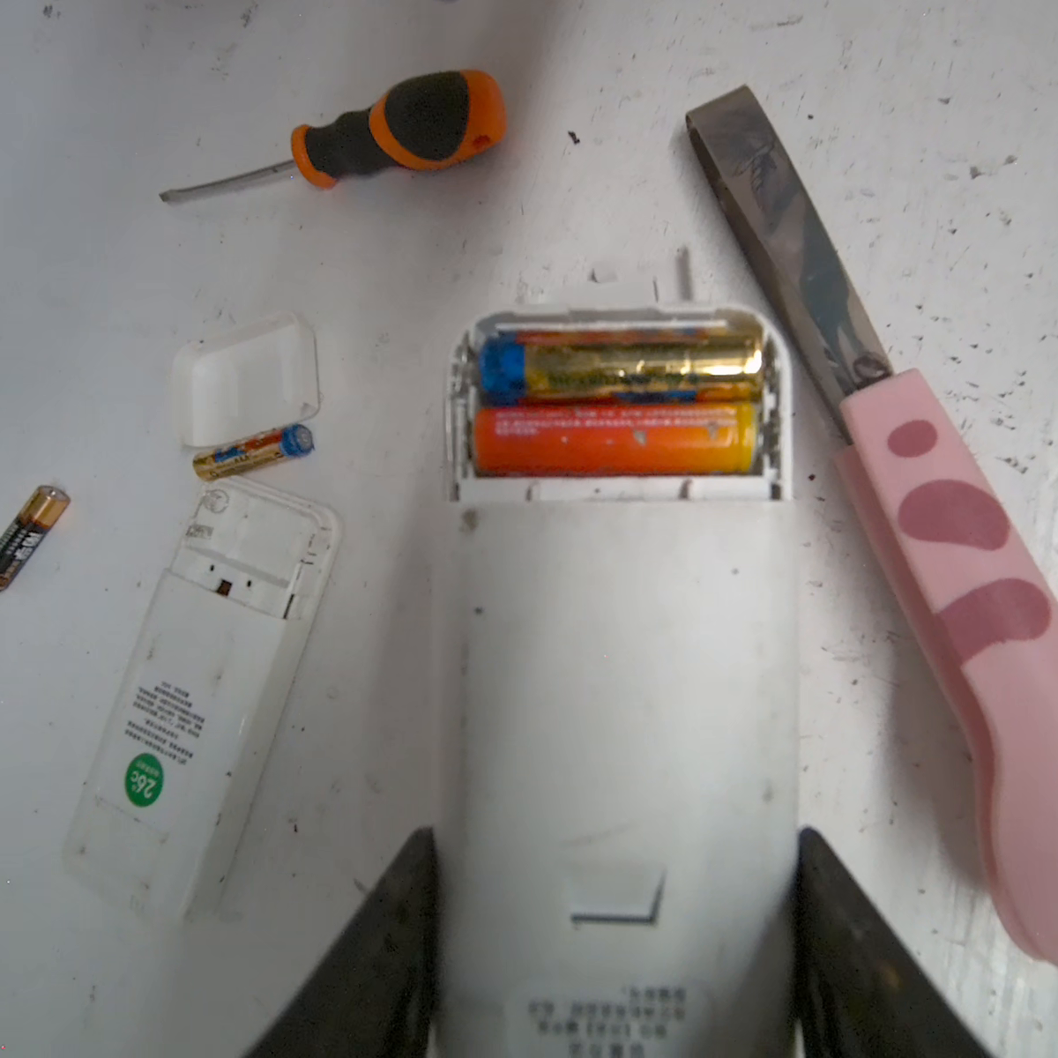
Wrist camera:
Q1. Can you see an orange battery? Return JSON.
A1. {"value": true}

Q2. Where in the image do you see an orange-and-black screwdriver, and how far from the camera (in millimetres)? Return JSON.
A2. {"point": [402, 128], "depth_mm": 202}

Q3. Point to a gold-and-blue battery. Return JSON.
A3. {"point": [621, 368]}

